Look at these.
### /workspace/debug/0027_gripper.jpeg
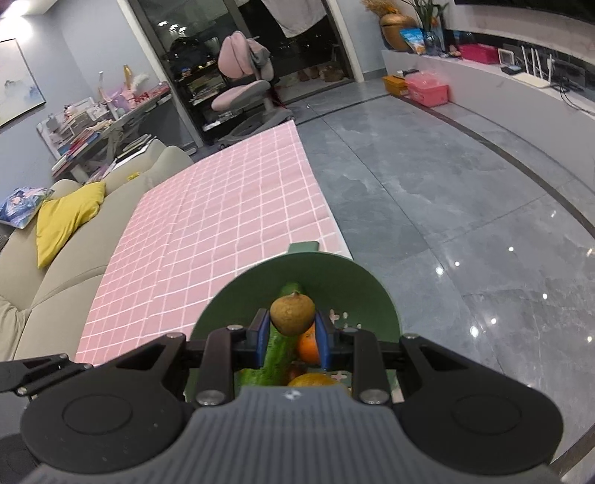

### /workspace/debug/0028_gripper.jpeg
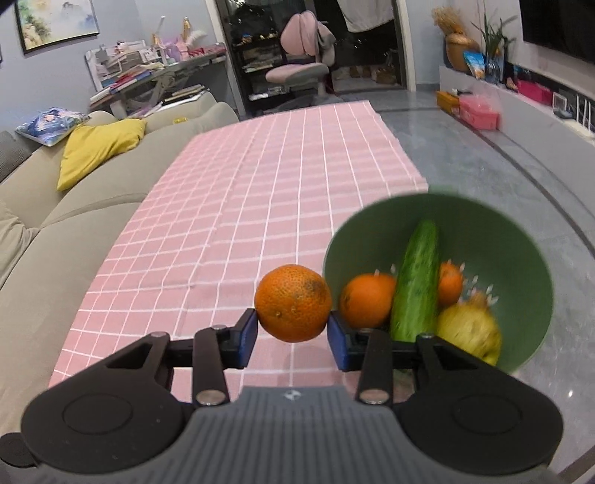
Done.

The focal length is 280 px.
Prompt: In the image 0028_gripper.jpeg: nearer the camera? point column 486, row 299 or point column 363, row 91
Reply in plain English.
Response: Point column 486, row 299, I think.

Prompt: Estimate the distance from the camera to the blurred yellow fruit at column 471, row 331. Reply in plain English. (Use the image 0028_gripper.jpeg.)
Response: About 0.16 m.

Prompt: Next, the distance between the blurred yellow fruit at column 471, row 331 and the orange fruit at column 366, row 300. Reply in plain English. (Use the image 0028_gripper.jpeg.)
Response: roughly 0.08 m

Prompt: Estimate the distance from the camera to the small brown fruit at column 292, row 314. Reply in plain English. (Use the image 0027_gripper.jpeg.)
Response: 0.13 m, roughly.

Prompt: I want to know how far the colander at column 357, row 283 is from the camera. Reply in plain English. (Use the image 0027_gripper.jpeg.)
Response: Its depth is about 0.25 m.

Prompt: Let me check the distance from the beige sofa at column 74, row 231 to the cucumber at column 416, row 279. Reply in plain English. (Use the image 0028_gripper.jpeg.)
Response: 0.78 m or so.

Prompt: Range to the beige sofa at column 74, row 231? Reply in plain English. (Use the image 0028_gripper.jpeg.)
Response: 0.57 m, roughly.

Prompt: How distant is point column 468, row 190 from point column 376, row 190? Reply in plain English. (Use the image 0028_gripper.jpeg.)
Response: Just about 0.87 m.

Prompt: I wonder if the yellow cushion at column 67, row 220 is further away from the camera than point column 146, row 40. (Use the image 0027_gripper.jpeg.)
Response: no

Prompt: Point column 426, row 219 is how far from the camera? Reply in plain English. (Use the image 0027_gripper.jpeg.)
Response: It's roughly 0.89 m from the lens.

